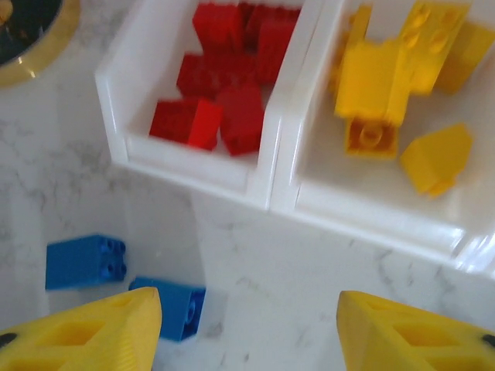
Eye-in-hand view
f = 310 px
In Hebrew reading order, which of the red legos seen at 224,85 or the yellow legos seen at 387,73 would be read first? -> the yellow legos
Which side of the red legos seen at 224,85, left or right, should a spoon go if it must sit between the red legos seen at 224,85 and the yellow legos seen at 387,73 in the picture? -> right
